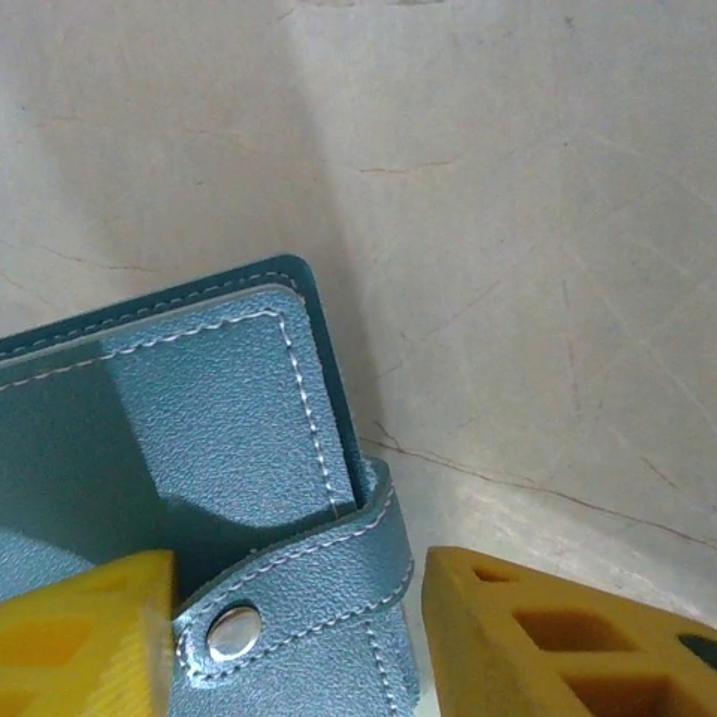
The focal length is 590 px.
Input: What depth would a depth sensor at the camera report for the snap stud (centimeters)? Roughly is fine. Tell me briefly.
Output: It's roughly 9 cm from the lens.
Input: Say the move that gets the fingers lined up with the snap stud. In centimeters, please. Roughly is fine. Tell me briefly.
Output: 1 cm to the left and 0 cm down.
